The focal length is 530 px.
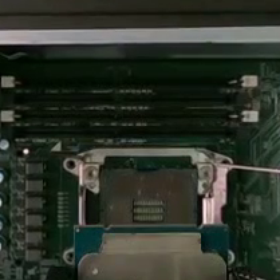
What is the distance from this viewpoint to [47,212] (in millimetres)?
329

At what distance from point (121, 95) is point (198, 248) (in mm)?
179

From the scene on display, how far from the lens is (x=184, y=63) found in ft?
1.07

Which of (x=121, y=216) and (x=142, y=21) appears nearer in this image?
(x=142, y=21)

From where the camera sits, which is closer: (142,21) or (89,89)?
(142,21)

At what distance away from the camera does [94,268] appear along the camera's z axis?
15.5cm

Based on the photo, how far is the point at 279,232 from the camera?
0.33m

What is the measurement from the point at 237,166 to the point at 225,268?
0.17 metres

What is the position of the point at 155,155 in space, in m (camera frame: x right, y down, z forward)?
(0.009, 0.009, 0.328)

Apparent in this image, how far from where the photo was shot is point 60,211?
329 mm

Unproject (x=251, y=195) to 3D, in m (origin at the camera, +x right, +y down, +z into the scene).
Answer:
(0.067, 0.032, 0.331)

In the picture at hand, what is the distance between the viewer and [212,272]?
6.17 inches

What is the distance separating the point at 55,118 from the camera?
0.33m

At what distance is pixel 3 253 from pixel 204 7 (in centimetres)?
21.8

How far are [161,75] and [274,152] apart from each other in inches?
3.25

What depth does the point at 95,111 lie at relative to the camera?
0.33 metres

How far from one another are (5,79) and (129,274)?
185 millimetres

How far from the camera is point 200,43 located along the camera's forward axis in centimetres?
18.0

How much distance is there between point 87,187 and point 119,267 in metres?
0.17

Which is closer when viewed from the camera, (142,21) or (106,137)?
(142,21)

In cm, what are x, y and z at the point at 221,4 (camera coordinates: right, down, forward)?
(2.7, -4.6, 17.6)
